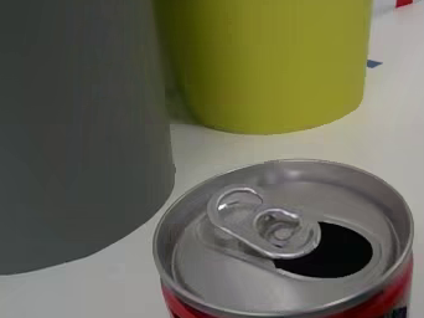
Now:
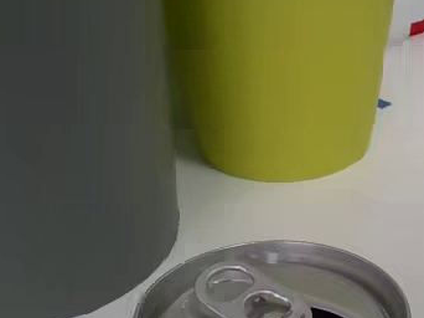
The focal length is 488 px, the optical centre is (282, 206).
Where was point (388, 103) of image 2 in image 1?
[378, 63]
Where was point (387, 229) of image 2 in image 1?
[382, 167]
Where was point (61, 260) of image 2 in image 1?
[57, 197]
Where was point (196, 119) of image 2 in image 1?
[186, 78]
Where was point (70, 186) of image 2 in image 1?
[62, 118]
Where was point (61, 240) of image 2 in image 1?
[56, 175]
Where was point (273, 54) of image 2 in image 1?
out of view
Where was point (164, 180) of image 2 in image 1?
[157, 123]
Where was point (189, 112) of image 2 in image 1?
[179, 72]
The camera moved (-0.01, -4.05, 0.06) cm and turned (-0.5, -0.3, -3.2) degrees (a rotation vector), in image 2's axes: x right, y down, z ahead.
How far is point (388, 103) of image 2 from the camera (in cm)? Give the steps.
Same point in image 1: (378, 63)
Lens distortion: small
With the camera's turn undone = (378, 63) rotated by (0.5, 0.3, 3.2) degrees = (389, 64)
Shift in y = 64 - 103 = -39 px
Pixels from centre = 64 - 206 = -142 px
Depth = (focal length * move down - pixels from centre * move ahead) / shift = (488 * (-4.05) - (-142) * 0.06) / (-39) = (-1976.4 - (-8.52)) / (-39) = -1967.88 / (-39) = 50.5 cm
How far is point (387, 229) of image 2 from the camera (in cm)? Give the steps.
Same point in image 1: (382, 167)
Lens distortion: small
With the camera's turn undone = (382, 167) rotated by (0.5, 0.3, 3.2) degrees = (387, 168)
Shift in y = 168 - 229 = -61 px
Pixels from centre = 168 - 206 = -38 px
Depth = (focal length * move down - pixels from centre * move ahead) / shift = (488 * (-4.05) - (-38) * 0.06) / (-61) = (-1976.4 - (-2.28)) / (-61) = -1974.12 / (-61) = 32.4 cm
